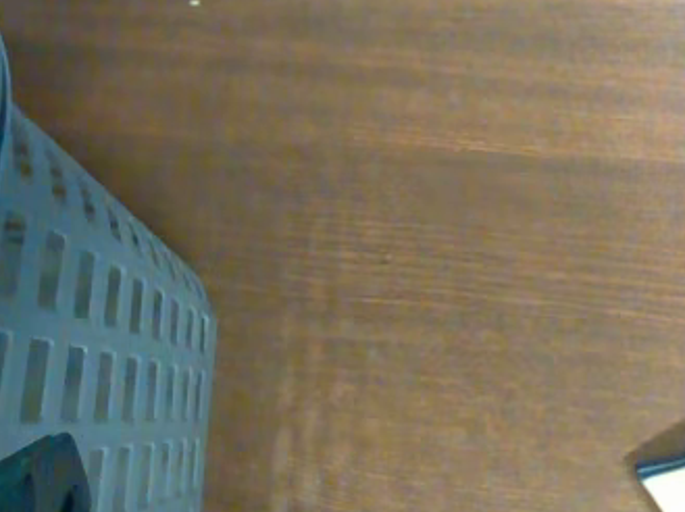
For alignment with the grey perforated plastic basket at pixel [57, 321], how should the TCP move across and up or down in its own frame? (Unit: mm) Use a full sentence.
To center the grey perforated plastic basket at pixel [57, 321] on the tool axis, the gripper moves 127mm to the left and 60mm down.
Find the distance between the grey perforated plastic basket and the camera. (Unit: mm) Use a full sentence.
The grey perforated plastic basket lies at roughly 235mm from the camera.
